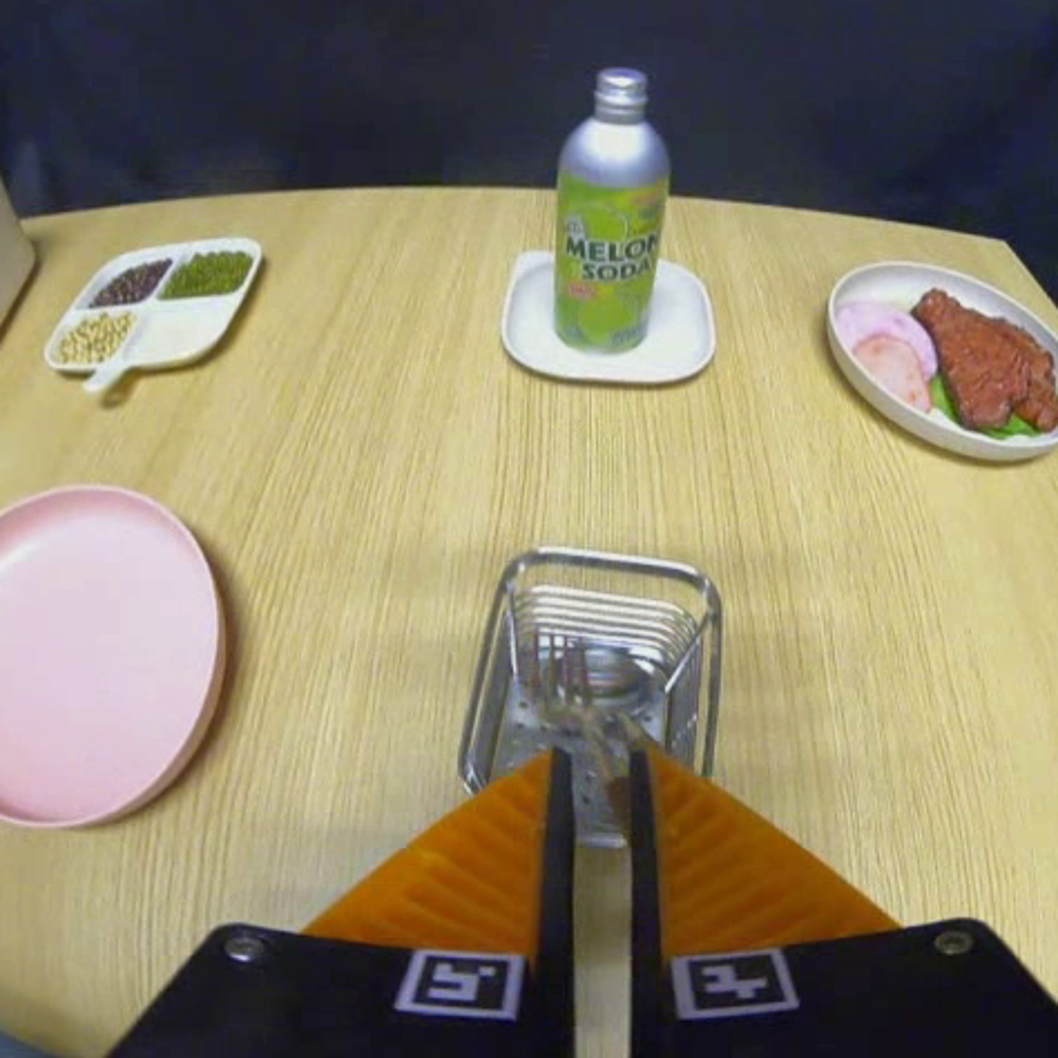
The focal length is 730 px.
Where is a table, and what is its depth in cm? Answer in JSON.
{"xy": [945, 684], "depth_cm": 30.7}
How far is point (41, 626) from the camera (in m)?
0.284
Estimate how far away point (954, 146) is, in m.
0.596
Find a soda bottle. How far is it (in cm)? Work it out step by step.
Location: (612, 210)
Opposite edges: (557, 209), (665, 212)
Size in the image = √((665 − 557)² + (212 − 209)²) = 108 px
True size ≈ 5.6 cm
Distance = focal length × true size / size in the image = 730 × 5.6 / 108 = 37.9 cm
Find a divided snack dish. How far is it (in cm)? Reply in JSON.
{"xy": [157, 302], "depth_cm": 45.5}
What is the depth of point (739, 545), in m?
0.362
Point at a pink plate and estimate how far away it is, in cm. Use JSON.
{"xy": [65, 657], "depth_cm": 27.7}
